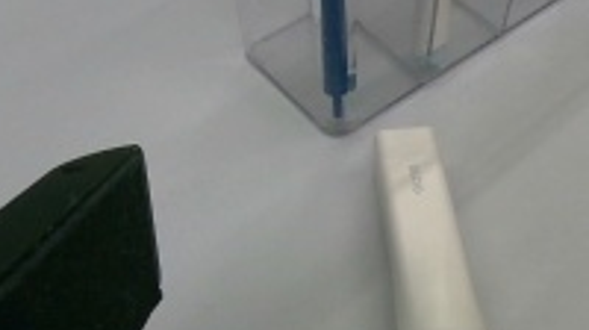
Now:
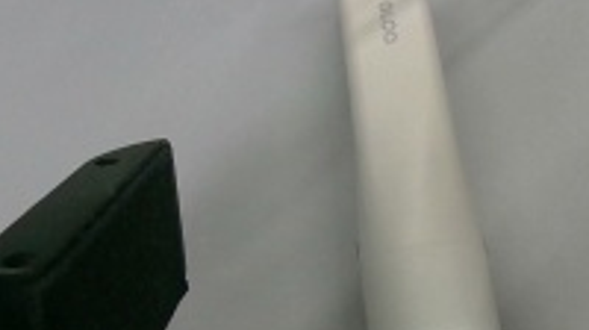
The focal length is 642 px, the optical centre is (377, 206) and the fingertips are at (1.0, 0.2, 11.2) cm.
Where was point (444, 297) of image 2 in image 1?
out of view
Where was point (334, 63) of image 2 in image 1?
[370, 208]
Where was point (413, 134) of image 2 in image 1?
[438, 255]
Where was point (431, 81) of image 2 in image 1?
[449, 219]
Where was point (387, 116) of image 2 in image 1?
[419, 242]
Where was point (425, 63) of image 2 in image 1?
[444, 207]
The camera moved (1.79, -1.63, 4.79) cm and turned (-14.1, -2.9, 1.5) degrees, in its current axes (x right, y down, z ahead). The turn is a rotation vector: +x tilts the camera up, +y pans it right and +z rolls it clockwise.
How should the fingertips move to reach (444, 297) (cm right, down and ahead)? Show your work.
Same point in image 1: out of view, so can't triangulate
Depth ≈ 10.9 cm
Right of the camera = (x - centre x) × depth / focal length = (444 - 377) × 10.9 / 642 = 1.1 cm
Down from the camera = (y - centre y) × depth / focal length = (297 - 206) × 10.9 / 642 = 1.5 cm
Offset = (right, down, depth) - fingertips = (1.1, 1.5, 10.9) - (1.0, 0.2, 11.2) = (0.1, 1.3, -0.3) cm
If I closed now, would that point be between the fingertips? maybe
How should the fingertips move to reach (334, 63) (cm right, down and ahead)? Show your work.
Same point in image 1: (370, 208)
Lens distortion: small
Without the rotation = (370, 208) rotated by (14.1, 2.9, -1.5) degrees = (401, 47)
Disparity in x = 401 - 334 = 67 px
Pixels from centre = 401 - 377 = 24 px
Depth = (focal length × move right - pixels from centre × move ahead) / disparity = (642 × 1.79 - 24 × 4.79) / 67 = (1149.18 - 114.96) / 67 = 1034.22 / 67 = 15.4 cm
Right of the camera = (x - centre x) × depth / focal length = (334 - 377) × 15.4 / 642 = -1.0 cm
Down from the camera = (y - centre y) × depth / focal length = (63 - 206) × 15.4 / 642 = -3.4 cm
Offset = (right, down, depth) - fingertips = (-1.0, -3.4, 15.4) - (1.0, 0.2, 11.2) = (-2.0, -3.6, 4.2) cm
If I closed now, would that point be between the fingertips? no
